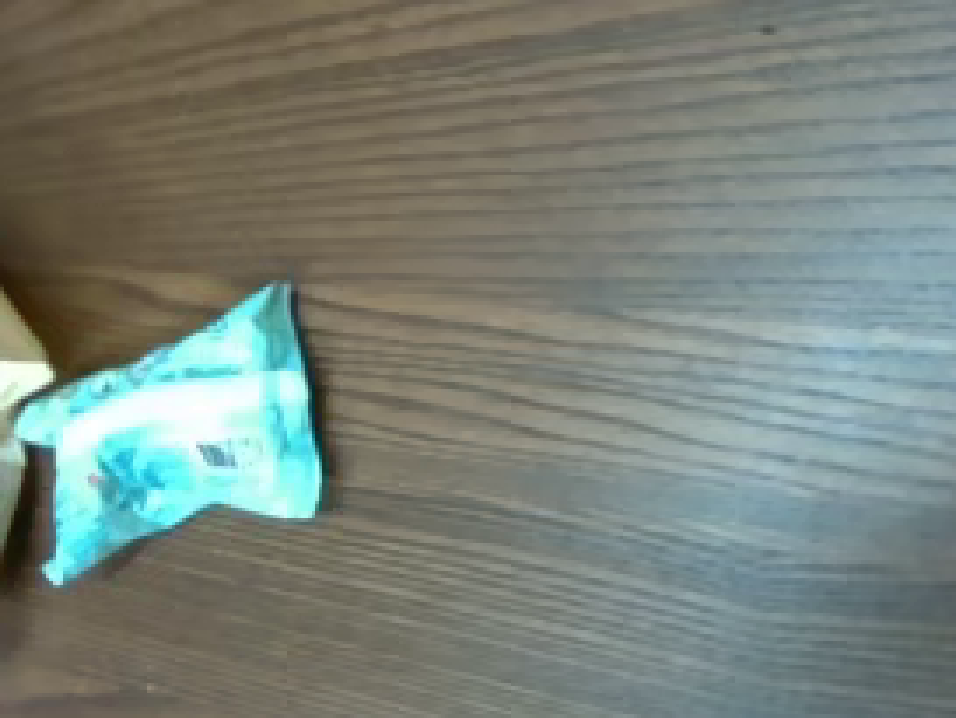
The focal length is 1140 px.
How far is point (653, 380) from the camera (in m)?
0.38
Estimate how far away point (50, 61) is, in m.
0.50
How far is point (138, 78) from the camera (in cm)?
47.9
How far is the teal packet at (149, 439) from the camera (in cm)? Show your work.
Actual size ≈ 9.5 cm
Edges: (58, 464), (308, 397)
Size in the image = √((308 - 58)² + (464 - 397)²) = 259 px
Distance = focal length · actual size / size in the image = 1140 · 9.5 / 259 = 41.8 cm
